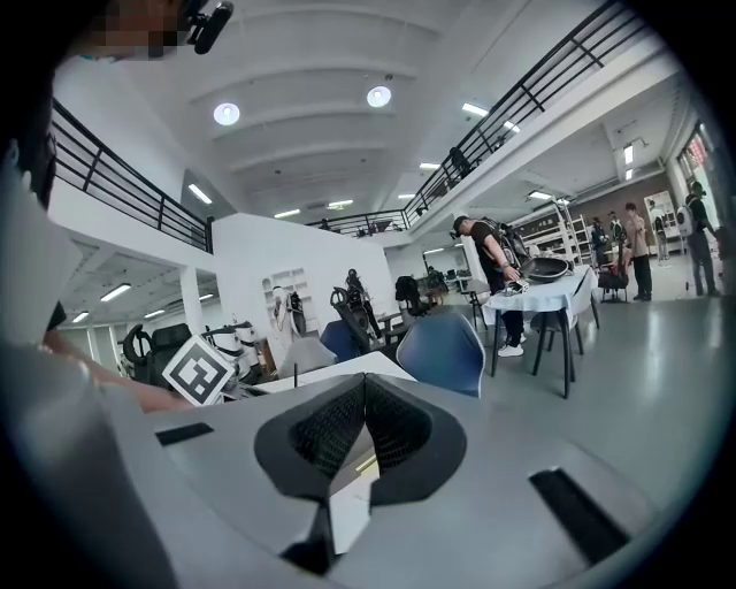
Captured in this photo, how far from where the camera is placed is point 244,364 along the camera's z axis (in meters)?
2.522

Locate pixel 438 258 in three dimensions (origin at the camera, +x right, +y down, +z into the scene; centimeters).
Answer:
(266.3, -129.2, 622.9)

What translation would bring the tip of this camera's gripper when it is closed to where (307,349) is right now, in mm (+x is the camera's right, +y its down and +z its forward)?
(-472, 397, 1196)

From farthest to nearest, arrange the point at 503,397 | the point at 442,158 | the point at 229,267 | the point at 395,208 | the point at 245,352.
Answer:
the point at 395,208, the point at 442,158, the point at 229,267, the point at 245,352, the point at 503,397

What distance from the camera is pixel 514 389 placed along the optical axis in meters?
1.023

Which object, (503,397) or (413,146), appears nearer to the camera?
(503,397)

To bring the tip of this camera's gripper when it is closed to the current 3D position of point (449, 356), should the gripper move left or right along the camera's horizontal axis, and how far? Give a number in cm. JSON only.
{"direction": "right", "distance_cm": 41.1}

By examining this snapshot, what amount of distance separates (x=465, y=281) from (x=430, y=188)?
3950 millimetres

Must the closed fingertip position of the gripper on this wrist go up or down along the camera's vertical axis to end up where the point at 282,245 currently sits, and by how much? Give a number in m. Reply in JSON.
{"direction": "up", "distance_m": 1.051}

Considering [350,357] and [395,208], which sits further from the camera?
[395,208]

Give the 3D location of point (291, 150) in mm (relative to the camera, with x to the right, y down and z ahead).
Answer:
(-2240, -4172, 4011)

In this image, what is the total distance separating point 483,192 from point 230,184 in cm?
694.1

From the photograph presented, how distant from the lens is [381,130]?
13.214 feet

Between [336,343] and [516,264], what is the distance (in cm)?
184.4

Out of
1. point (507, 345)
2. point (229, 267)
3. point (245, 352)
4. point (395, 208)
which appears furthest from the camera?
point (395, 208)

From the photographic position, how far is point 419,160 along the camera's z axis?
202.39 inches

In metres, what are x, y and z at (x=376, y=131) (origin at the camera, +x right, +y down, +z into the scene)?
(0.252, -4.745, 4.049)

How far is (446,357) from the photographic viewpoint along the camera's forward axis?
801 mm

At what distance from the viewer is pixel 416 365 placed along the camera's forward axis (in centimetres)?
85.6

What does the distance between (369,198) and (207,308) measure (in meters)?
7.333

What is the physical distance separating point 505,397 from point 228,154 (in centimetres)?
712.3

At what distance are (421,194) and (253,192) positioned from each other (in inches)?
227.00

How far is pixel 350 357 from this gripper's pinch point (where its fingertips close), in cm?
160.9

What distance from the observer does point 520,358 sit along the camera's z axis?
1.361 metres

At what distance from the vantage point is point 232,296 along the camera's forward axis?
3107mm

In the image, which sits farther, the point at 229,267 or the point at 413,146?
the point at 413,146

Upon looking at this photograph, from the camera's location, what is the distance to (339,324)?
1.755 meters
